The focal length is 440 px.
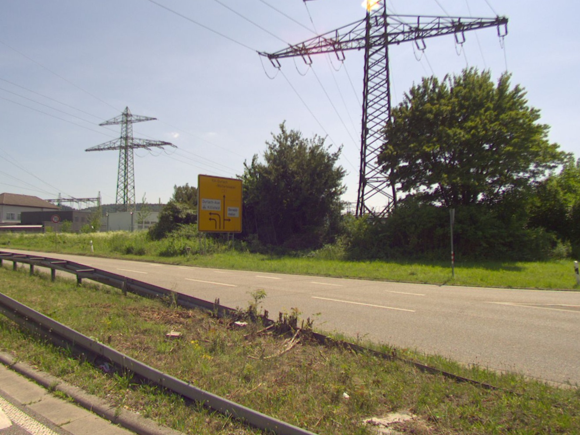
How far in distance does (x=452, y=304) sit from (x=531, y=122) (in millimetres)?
18315

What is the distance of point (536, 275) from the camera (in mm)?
20356

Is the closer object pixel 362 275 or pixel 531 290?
pixel 531 290

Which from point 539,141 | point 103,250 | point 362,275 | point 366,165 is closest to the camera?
point 362,275

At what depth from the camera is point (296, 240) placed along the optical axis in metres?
30.3

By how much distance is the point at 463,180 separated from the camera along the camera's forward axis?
24590 mm

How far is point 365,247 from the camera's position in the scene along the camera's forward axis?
85.6ft

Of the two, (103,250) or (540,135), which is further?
(103,250)

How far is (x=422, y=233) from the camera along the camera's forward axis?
25.4 metres

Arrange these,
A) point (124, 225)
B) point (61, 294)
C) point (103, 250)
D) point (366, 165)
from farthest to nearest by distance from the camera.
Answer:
point (124, 225), point (366, 165), point (103, 250), point (61, 294)

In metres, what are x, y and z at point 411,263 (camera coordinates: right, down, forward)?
(6.21, 2.33, 23.47)

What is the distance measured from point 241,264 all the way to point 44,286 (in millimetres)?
13187

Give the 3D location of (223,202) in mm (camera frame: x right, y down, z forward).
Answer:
(-4206, -920, 27186)

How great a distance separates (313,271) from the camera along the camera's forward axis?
68.7 ft

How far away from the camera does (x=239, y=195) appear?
93.2 feet

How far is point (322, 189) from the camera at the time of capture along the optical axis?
29.7 metres

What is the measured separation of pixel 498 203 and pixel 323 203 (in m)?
10.5

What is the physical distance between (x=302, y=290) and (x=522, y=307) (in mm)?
5663

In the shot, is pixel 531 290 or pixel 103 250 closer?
pixel 531 290

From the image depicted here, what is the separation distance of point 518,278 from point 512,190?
929 cm

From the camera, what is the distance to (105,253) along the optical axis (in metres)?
32.5

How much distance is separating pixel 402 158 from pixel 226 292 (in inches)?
736

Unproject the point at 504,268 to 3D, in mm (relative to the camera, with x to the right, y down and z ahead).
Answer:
(10007, 2369, 21804)
